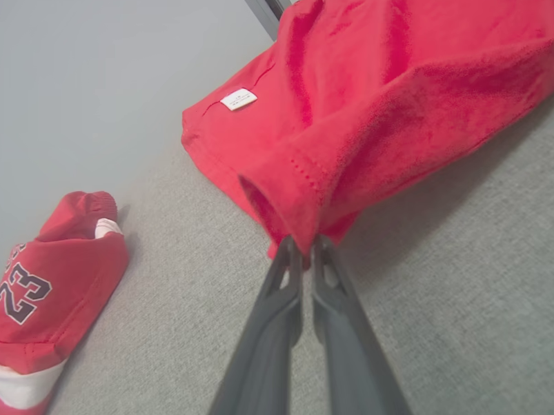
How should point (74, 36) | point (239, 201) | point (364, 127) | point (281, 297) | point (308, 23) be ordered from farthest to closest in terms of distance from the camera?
point (74, 36) > point (308, 23) > point (239, 201) > point (364, 127) > point (281, 297)

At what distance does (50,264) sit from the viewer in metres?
0.235

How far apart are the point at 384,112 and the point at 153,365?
18.4cm

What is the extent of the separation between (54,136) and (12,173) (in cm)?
11.1

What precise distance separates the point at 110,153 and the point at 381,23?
644 millimetres

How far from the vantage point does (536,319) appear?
0.107 m

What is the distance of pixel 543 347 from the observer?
0.104m

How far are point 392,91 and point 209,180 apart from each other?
0.183m

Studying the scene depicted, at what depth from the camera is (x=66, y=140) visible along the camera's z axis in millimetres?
669

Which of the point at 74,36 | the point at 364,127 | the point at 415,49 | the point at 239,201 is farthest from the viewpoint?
the point at 74,36

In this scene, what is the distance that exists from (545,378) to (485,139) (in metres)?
0.089

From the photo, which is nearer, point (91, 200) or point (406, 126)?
point (406, 126)

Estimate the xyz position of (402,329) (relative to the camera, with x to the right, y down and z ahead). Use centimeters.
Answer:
(4.9, 4.8, 13.0)

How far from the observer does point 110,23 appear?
0.582 meters

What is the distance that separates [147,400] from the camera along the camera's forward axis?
0.627ft

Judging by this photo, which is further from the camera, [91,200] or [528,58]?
[91,200]

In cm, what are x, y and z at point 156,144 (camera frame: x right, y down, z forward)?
(-24.7, -13.0, 71.8)

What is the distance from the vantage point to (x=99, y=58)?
1.990 ft

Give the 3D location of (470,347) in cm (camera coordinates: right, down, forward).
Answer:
(6.8, 5.0, 11.5)

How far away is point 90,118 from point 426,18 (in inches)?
25.36

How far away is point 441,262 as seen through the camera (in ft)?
0.433

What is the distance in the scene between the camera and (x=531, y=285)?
0.112m

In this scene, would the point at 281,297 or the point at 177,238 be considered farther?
the point at 177,238
